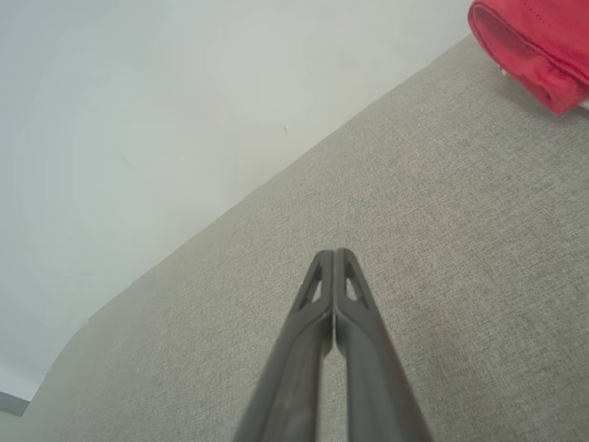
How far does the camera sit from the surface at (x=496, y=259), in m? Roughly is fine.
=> The surface at (x=496, y=259) has a depth from the camera of 0.15m.
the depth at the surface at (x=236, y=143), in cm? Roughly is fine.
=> In this image, the depth of the surface at (x=236, y=143) is roughly 64cm.
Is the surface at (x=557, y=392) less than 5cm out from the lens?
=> No
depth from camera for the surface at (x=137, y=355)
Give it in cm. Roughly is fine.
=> The camera sees the surface at (x=137, y=355) at a depth of 34cm.
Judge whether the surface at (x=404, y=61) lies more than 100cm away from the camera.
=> No
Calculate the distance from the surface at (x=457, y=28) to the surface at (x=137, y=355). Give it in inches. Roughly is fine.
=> The distance separating the surface at (x=457, y=28) and the surface at (x=137, y=355) is roughly 25in.
